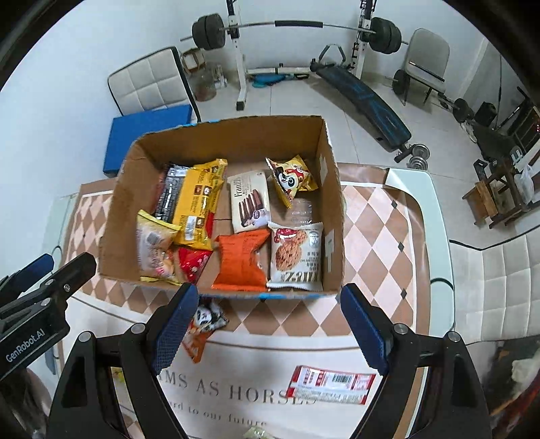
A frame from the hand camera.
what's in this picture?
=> an open cardboard box of packaged snacks sits on a table with a diamond-patterned cover, with a few more packets around it and gym equipment behind.
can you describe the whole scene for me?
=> a cardboard box holding colorful snack packets sits on a table, and more packets lie outside it. black gripper parts come in from both sides at the bottom. behind the table there's a barbell on a rack, a bench and a chair on a pale tiled floor.
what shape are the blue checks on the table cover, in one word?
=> diamonds, though they're brown
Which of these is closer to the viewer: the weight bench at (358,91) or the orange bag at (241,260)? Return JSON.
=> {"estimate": "orange bag"}
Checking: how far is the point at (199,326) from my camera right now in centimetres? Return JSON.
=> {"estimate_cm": 27.6}
